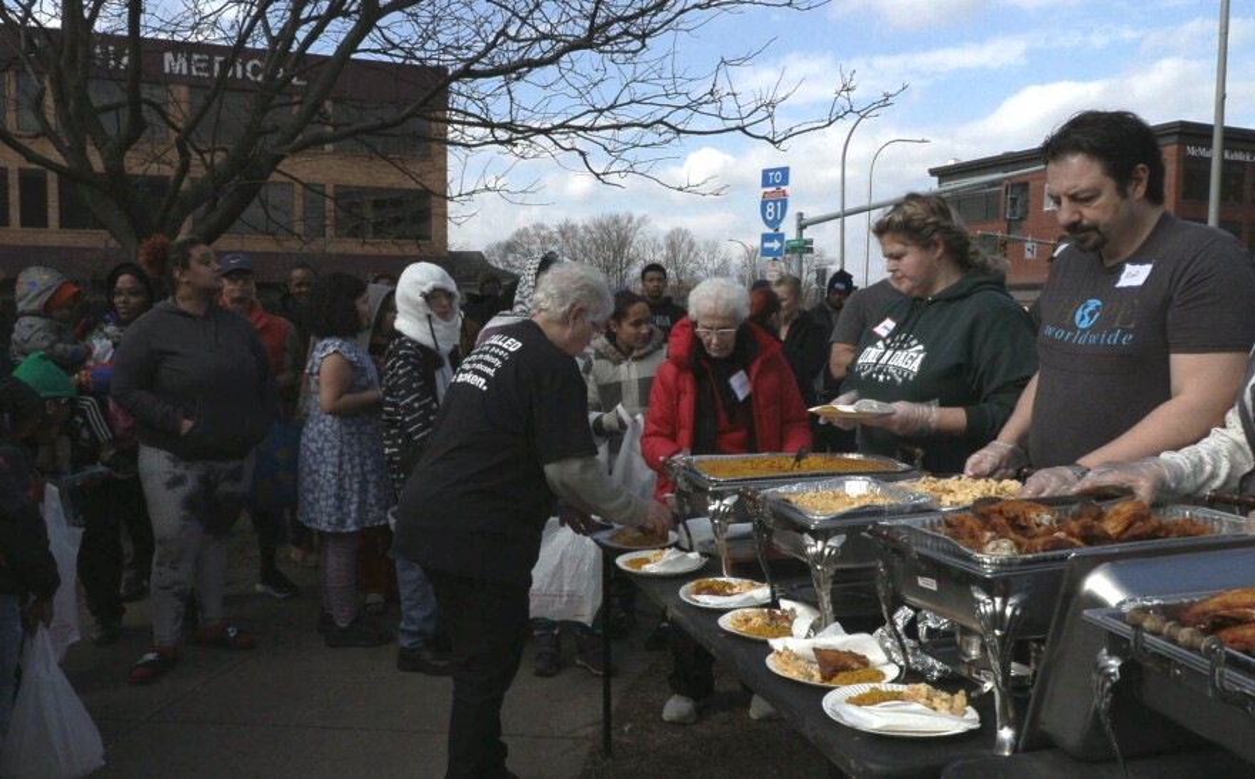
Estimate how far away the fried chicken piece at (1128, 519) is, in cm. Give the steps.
Edges: (1104, 529), (1145, 504)
Actual size ≈ 7.5 cm
Size in the image = √((1145 − 1104)² + (529 − 504)²) = 48 px
Focal length ≈ 1040 px
Depth = focal length × actual size / size in the image = 1040 × 7.5 / 48 = 162.5 cm
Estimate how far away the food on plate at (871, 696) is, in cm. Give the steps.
Edges: (845, 700), (904, 693)
Actual size ≈ 9.6 cm
Size in the image = √((904 − 845)² + (700 − 693)²) = 59 px
Depth = focal length × actual size / size in the image = 1040 × 9.6 / 59 = 169.2 cm
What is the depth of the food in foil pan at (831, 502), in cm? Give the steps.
Edges: (784, 500), (892, 500)
Actual size ≈ 22.8 cm
Size in the image = 892 − 784 = 108 px
Depth = focal length × actual size / size in the image = 1040 × 22.8 / 108 = 219.6 cm
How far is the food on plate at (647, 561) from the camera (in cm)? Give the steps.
Edges: (625, 565), (664, 552)
Actual size ≈ 11.5 cm
Size in the image = √((664 − 625)² + (565 − 552)²) = 41 px
Depth = focal length × actual size / size in the image = 1040 × 11.5 / 41 = 291.7 cm
